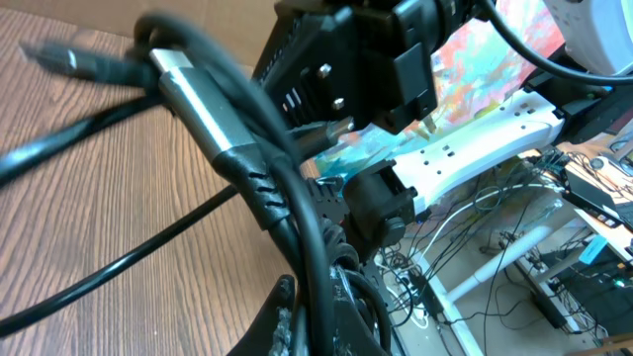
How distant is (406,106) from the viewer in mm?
168

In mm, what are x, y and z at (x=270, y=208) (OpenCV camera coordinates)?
(-12, 8, 84)

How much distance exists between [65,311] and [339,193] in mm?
398

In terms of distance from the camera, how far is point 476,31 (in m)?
1.012

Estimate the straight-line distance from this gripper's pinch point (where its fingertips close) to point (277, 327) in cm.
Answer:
3.2

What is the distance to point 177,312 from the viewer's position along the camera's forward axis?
34.8cm

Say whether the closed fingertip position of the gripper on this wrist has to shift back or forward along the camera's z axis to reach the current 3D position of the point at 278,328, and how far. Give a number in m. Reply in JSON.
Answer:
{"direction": "back", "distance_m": 0.031}

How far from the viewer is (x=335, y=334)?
0.071 metres

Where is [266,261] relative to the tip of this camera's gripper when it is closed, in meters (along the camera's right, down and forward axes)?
(-0.068, 0.079, 0.342)

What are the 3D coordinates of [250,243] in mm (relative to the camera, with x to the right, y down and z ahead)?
(-93, 91, 448)

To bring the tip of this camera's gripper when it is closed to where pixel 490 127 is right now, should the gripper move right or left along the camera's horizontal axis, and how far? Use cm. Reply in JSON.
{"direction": "right", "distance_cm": 20.5}

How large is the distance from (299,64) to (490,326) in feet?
6.739

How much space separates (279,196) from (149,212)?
1.291 feet

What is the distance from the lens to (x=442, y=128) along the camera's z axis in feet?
4.281

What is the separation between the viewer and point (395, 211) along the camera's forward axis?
0.361 metres

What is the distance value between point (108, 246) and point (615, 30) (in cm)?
54.9

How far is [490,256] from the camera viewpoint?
88.80 inches

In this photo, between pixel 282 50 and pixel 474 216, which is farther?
pixel 474 216

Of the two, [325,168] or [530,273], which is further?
[530,273]

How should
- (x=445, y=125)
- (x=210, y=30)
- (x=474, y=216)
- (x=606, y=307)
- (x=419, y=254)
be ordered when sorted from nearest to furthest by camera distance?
(x=210, y=30) < (x=445, y=125) < (x=474, y=216) < (x=419, y=254) < (x=606, y=307)

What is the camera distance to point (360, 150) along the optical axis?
1.227 metres

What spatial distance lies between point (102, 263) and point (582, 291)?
2.796 meters

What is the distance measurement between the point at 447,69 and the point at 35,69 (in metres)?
1.084

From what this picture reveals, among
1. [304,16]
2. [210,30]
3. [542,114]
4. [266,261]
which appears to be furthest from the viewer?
[210,30]

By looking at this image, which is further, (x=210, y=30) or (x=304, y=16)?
(x=210, y=30)

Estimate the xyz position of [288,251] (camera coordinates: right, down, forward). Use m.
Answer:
(-0.007, 0.019, 0.082)

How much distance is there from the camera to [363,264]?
1.392 feet
